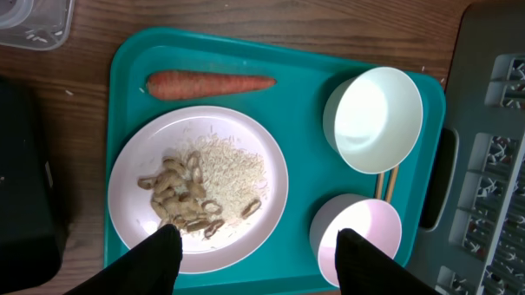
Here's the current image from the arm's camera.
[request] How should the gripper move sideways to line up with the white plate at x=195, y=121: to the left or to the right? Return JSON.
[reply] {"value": "left"}
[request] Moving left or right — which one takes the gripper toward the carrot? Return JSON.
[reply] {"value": "left"}
